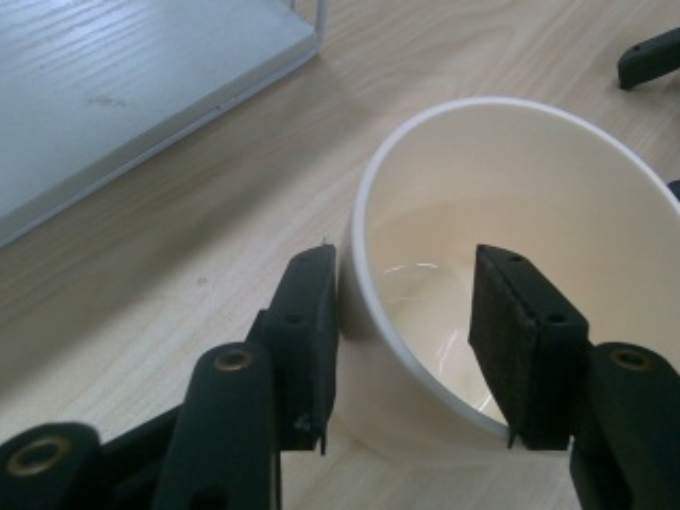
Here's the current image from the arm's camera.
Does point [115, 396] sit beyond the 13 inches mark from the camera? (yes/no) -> no
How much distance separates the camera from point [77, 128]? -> Point [77, 128] sits about 6.9 inches away.
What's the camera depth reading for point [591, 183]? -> Approximately 4.1 inches.
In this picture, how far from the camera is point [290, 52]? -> About 8.3 inches from the camera.
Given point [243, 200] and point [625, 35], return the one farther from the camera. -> Point [625, 35] is farther.
